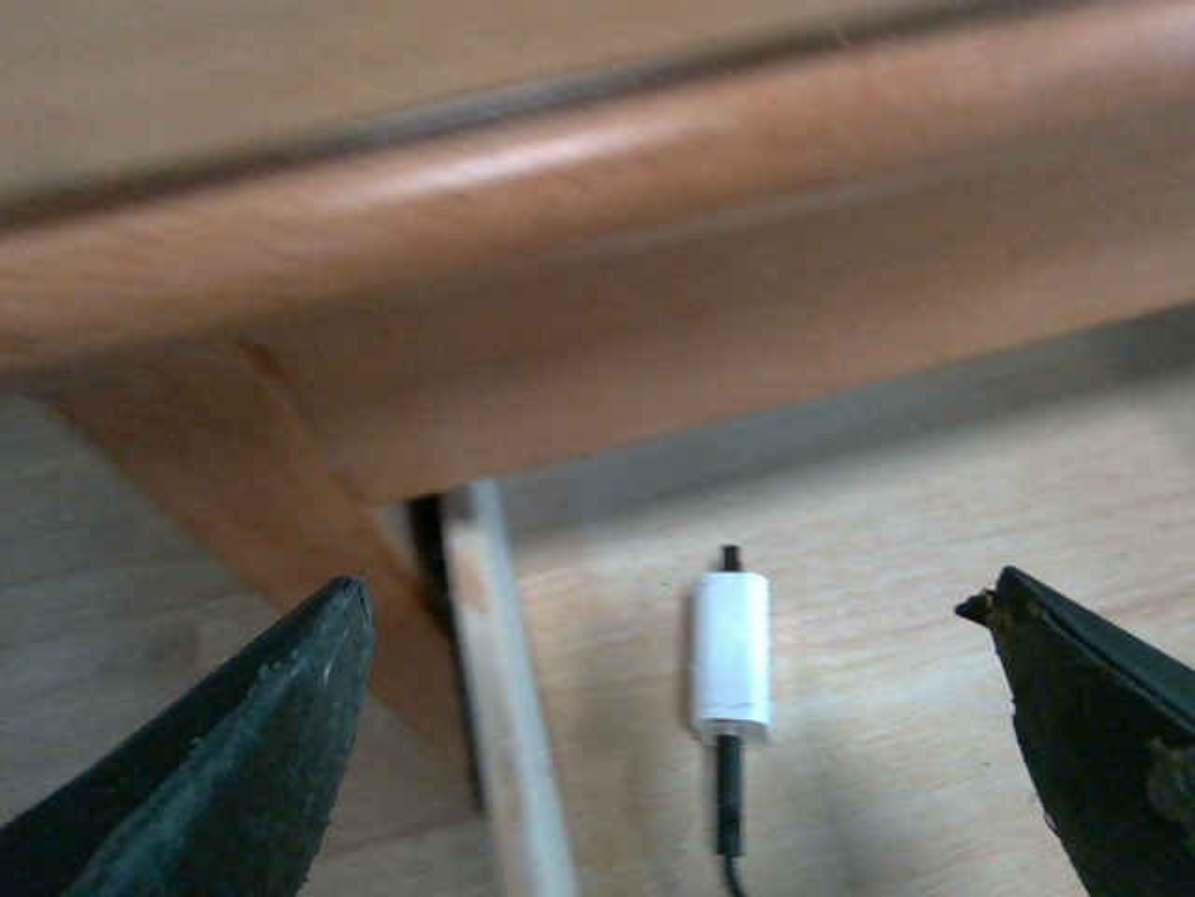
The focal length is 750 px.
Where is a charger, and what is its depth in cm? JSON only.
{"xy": [732, 653], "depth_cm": 23.2}
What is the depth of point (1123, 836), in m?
0.08
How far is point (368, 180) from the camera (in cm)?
10.3
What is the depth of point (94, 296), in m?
0.10
